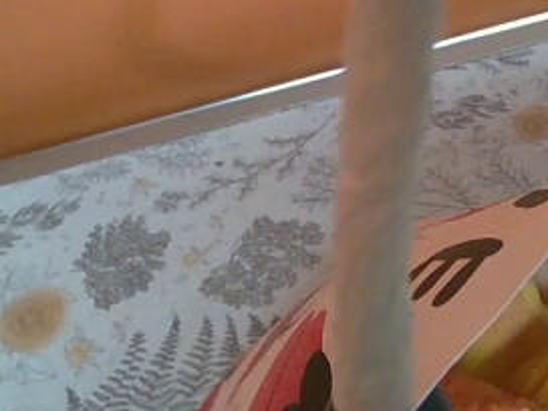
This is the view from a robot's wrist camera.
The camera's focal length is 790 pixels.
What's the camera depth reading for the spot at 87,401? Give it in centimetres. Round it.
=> roughly 44cm
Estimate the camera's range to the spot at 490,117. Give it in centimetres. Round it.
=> roughly 47cm
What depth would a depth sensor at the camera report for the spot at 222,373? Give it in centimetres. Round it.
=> roughly 42cm
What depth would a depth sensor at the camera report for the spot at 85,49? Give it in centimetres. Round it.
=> roughly 53cm
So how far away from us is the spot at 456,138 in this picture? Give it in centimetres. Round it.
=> roughly 47cm
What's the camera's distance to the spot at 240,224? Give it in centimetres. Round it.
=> roughly 48cm
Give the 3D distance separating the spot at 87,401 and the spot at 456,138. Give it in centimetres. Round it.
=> roughly 25cm
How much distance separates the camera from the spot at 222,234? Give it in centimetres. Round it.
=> roughly 48cm
